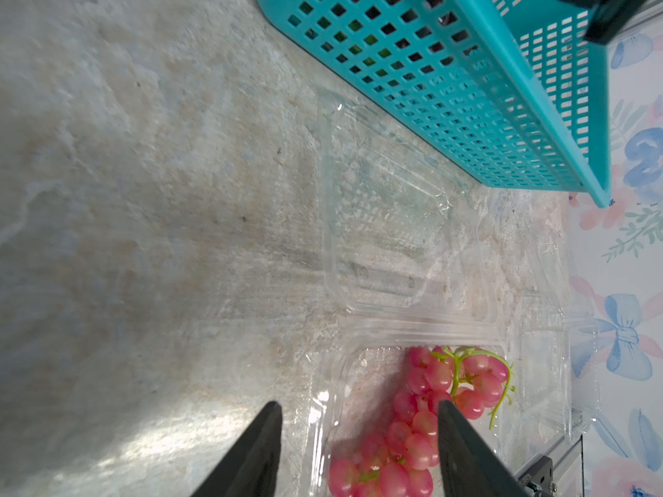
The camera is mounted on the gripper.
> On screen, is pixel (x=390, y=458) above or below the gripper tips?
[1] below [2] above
1
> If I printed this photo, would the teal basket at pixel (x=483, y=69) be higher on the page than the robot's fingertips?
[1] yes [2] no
1
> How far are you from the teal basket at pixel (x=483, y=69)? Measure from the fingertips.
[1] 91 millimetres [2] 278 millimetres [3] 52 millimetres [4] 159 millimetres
4
